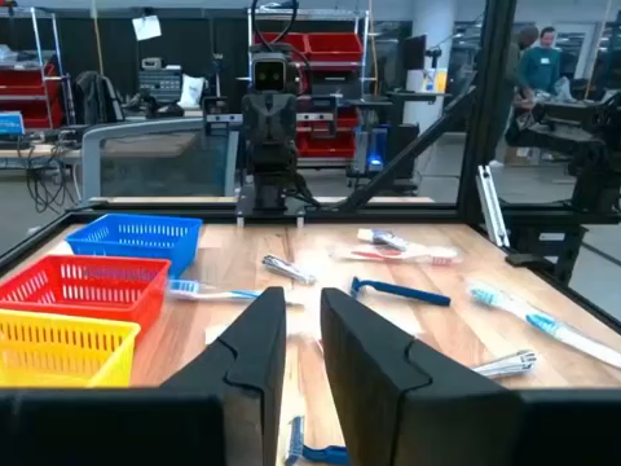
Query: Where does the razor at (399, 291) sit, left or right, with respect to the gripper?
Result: Right, I think.
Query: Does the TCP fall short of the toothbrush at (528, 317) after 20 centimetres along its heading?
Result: Yes.
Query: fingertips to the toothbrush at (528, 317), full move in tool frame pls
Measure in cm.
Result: Move the gripper 27.3 centimetres to the right, 18.0 centimetres down and 29.8 centimetres forward.
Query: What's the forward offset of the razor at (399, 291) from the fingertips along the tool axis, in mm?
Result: Around 350 millimetres forward.
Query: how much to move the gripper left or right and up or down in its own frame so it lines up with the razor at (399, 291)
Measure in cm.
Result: In the gripper's frame, pointing the fingers straight at the razor at (399, 291) calls for a shift of 14.6 centimetres to the right and 17.6 centimetres down.
